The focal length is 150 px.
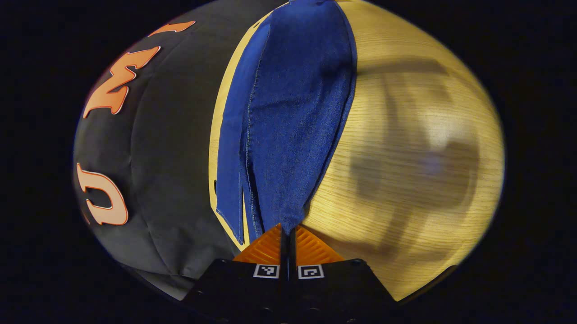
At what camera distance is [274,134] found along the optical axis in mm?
160

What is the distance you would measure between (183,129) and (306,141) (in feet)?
1.574

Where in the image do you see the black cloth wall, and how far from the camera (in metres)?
(176, 171), 0.408 metres

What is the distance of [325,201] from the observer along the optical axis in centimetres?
11.9

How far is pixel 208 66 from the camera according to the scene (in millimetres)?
368

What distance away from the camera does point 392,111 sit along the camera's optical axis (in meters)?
0.071

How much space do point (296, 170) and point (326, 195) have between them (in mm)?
40

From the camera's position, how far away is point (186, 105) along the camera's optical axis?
0.371 metres

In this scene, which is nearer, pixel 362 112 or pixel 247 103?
pixel 362 112

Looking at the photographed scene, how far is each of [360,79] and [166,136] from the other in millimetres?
536

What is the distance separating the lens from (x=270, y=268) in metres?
0.061

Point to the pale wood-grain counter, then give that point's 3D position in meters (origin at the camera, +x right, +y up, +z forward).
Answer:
(405, 189), at (0.076, -0.018, 0.069)

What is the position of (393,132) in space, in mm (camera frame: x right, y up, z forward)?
(68, 23, 73)

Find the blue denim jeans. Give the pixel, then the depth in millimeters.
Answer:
(288, 117), 141 millimeters

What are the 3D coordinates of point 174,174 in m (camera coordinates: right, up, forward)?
(-0.412, -0.040, 0.404)

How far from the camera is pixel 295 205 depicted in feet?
0.446

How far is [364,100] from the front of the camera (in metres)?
0.085

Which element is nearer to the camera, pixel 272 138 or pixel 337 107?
pixel 337 107

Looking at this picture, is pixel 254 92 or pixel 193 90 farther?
pixel 193 90

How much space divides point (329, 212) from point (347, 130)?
7.9cm
